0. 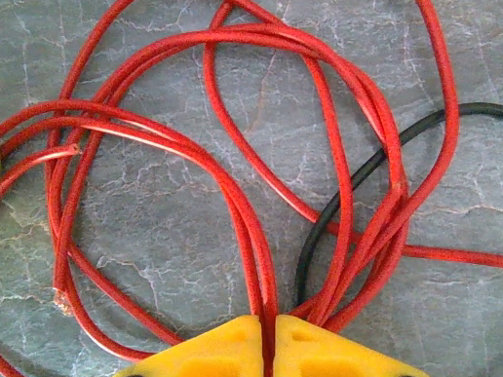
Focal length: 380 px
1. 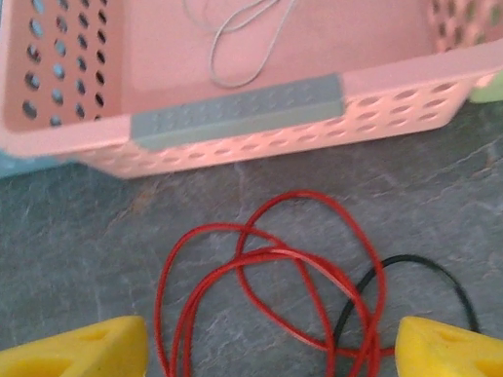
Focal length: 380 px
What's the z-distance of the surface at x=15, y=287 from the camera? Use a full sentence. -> Judging by eye, the surface at x=15, y=287 is 239 mm from the camera.
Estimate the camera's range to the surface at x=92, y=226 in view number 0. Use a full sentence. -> The surface at x=92, y=226 in view number 0 sits 124 mm from the camera.
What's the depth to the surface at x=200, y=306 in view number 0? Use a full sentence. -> The surface at x=200, y=306 in view number 0 is at a depth of 116 mm.
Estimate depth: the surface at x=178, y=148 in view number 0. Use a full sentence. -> In camera coordinates, the surface at x=178, y=148 in view number 0 has a depth of 113 mm.
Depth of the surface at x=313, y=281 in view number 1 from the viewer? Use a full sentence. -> The camera is separated from the surface at x=313, y=281 in view number 1 by 196 mm.
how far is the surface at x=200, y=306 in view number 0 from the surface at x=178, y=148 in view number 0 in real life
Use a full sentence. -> The Euclidean distance from the surface at x=178, y=148 in view number 0 to the surface at x=200, y=306 in view number 0 measures 48 mm.
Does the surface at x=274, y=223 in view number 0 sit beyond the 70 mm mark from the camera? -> Yes
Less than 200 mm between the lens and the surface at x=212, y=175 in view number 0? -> Yes
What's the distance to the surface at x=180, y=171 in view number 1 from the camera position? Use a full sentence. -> From where the picture was taken, the surface at x=180, y=171 in view number 1 is about 231 mm away.
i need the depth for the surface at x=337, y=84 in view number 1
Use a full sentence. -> The scene depth at the surface at x=337, y=84 in view number 1 is 129 mm.
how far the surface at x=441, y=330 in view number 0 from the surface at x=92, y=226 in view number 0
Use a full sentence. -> Taking depth into account, the surface at x=441, y=330 in view number 0 and the surface at x=92, y=226 in view number 0 are 110 mm apart.
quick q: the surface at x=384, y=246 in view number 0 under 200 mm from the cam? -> Yes
